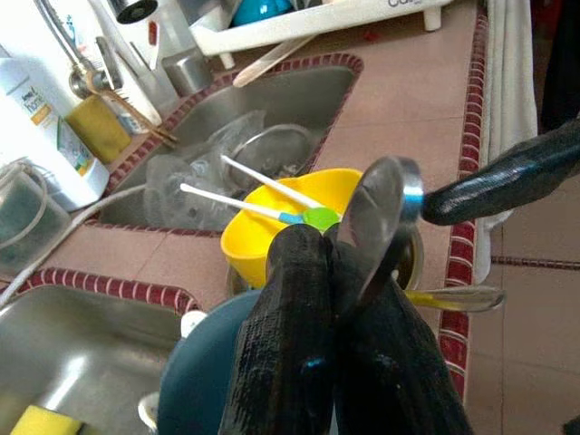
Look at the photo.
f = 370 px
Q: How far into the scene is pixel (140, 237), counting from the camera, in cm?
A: 42.1 cm
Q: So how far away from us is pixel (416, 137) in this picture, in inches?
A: 15.0 in
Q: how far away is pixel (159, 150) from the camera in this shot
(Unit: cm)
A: 63.4 cm
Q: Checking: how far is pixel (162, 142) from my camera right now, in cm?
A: 64.2 cm
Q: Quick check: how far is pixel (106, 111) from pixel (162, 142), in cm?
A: 9.9 cm
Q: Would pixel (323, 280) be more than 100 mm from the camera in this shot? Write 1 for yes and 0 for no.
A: 0
